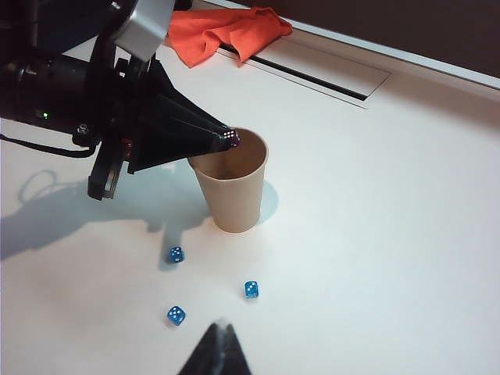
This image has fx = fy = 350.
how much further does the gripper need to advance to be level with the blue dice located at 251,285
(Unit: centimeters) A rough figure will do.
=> around 17 cm
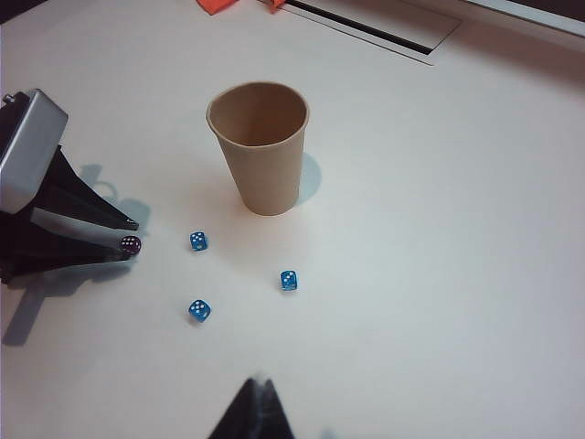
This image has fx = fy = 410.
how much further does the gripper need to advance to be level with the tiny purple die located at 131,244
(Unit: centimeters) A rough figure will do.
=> around 22 cm
